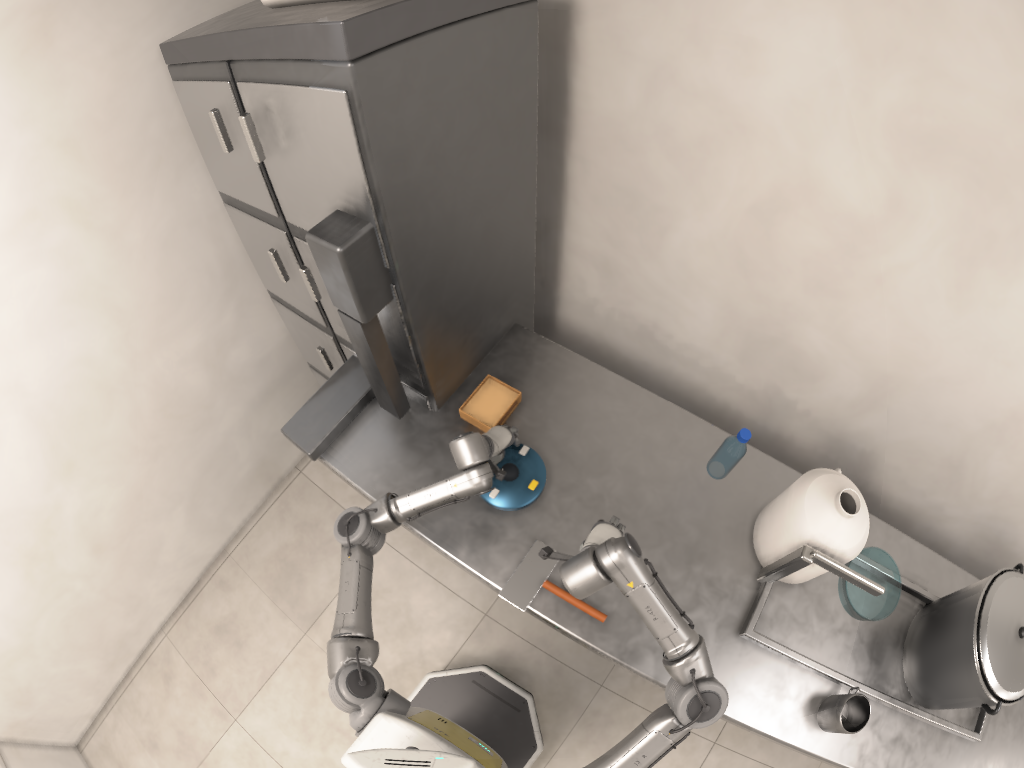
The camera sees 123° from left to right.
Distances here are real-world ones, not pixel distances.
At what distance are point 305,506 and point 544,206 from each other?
1.801m

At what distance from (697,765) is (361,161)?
7.859 ft

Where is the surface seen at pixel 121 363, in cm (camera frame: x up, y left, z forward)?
(6.9, 130.7, 122.6)

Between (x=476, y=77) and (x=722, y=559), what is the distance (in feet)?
4.284

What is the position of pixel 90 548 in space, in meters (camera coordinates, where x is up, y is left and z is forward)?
(-0.655, 1.677, 1.298)

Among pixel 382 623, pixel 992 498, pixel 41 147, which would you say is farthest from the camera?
pixel 382 623

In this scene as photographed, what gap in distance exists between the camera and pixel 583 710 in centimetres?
166.8

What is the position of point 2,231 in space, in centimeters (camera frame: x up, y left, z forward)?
(40.0, 133.6, 68.9)

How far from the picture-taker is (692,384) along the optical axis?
1.823m

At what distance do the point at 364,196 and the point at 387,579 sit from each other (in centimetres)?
175.1

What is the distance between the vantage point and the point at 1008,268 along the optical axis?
28.08 inches

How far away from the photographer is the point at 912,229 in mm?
866

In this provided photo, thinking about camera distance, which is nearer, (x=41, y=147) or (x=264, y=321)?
(x=41, y=147)

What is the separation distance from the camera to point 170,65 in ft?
2.792

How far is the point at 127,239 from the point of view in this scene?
42.24 inches

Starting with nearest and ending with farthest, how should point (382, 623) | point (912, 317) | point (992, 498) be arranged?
1. point (912, 317)
2. point (992, 498)
3. point (382, 623)

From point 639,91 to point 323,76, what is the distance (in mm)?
846

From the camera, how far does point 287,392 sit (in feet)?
6.731

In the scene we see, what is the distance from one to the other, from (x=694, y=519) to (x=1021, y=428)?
1204 mm

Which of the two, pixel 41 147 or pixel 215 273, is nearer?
pixel 41 147

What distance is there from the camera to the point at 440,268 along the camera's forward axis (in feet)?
3.550

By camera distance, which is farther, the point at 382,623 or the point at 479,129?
the point at 382,623

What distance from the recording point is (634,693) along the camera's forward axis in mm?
1698
